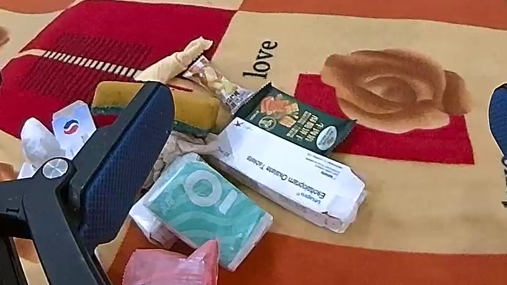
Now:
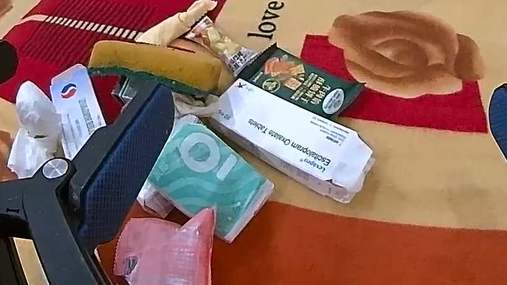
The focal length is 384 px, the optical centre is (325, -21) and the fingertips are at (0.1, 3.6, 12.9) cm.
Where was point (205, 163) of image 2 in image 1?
[208, 198]
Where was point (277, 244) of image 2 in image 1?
[277, 271]
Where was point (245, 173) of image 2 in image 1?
[246, 206]
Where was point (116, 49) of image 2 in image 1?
[119, 90]
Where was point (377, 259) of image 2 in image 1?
[373, 283]
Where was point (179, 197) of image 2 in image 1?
[184, 229]
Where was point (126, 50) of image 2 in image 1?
[128, 90]
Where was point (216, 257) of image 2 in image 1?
[221, 284]
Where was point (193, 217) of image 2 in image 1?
[198, 248]
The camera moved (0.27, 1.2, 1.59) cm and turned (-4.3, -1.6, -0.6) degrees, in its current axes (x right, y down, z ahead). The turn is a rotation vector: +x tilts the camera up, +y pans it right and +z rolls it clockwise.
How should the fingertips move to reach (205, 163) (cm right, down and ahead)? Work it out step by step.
Match in image 1: (208, 198)
Lens distortion: too large to triangulate
Depth by eye ≈ 20.5 cm
Right of the camera ≈ -7.3 cm
Down from the camera ≈ 11.2 cm
From the fingertips = (right, down, depth) - fingertips = (-7.3, 11.2, 20.5) - (0.1, 3.6, 12.9) = (-7.4, 7.6, 7.6) cm
Between the fingers? no
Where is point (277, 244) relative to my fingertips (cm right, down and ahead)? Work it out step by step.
Match in image 1: (277, 271)
Lens distortion: too large to triangulate
Depth by eye ≈ 20.0 cm
Right of the camera ≈ -3.1 cm
Down from the camera ≈ 16.8 cm
From the fingertips = (right, down, depth) - fingertips = (-3.1, 16.8, 20.0) - (0.1, 3.6, 12.9) = (-3.2, 13.2, 7.1) cm
Between the fingers? no
